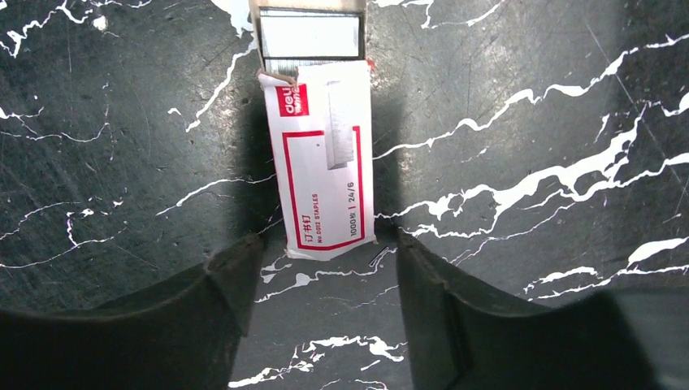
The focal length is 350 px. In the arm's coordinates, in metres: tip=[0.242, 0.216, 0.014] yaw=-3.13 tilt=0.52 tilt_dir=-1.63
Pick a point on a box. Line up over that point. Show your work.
Box: pixel (319, 101)
Going straight down, the gripper lands at: (326, 240)
Offset right in the picture: about -0.001 m
Offset up in the picture: about 0.059 m
Picture right, in the arm's axes = (cos(yaw), sin(yaw)) = (cos(-3.13), sin(-3.13)) = (-1.000, -0.012)
Picture up, in the arm's axes = (-sin(yaw), cos(yaw)) = (0.012, -1.000)
Move = offset right * picture right + offset up * picture up = -0.001 * (-1.000, -0.012) + 0.059 * (0.012, -1.000) = (0.002, -0.059) m
Goal = tip + move = (0.242, 0.216) + (0.002, -0.059) = (0.244, 0.157) m
Length of the move = sqrt(0.002^2 + (-0.059)^2) = 0.059 m
Lined up before the move (within 0.02 m)? 0.059 >= 0.02, so no
